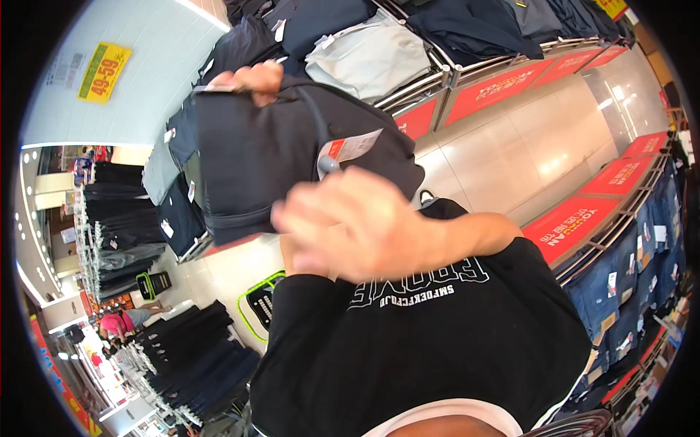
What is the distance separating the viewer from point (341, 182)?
16.4 centimetres

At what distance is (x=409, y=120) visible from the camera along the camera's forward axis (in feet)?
2.746

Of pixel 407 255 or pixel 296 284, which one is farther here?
pixel 296 284

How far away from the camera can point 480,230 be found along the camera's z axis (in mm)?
249

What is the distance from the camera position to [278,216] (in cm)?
16.3

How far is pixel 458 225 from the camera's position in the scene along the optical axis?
0.761 ft

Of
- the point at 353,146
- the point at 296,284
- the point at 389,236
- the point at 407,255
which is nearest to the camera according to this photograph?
the point at 389,236

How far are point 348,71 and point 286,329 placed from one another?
636mm

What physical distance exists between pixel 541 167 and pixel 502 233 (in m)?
1.338

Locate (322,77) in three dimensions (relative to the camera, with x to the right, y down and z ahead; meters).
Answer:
(-0.110, -0.424, 0.567)

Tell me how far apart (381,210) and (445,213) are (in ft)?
1.290

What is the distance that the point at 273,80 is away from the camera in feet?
0.576

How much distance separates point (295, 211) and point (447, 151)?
1.319 m

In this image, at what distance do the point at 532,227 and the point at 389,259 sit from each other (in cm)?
121.1

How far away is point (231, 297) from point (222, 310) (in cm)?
18.7

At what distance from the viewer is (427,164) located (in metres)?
1.285

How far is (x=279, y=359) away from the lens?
21.3 cm

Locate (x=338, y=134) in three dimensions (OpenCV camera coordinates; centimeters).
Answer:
(-2.2, -9.2, 22.7)

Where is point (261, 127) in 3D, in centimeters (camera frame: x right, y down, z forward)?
(-7.8, -7.4, 15.8)

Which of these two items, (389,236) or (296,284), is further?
(296,284)

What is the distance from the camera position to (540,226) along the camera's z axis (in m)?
0.917

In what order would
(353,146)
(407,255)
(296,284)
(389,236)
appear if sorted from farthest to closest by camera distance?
(296,284) > (353,146) > (407,255) > (389,236)
